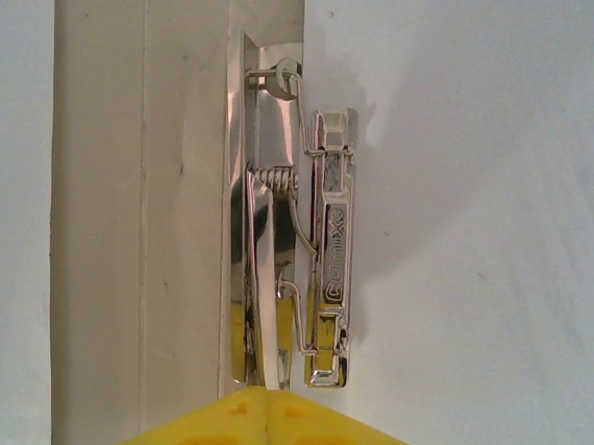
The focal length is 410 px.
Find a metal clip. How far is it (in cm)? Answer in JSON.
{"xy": [266, 140], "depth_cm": 9.7}
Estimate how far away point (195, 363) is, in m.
0.099
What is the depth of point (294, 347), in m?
0.102
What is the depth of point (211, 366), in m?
0.100
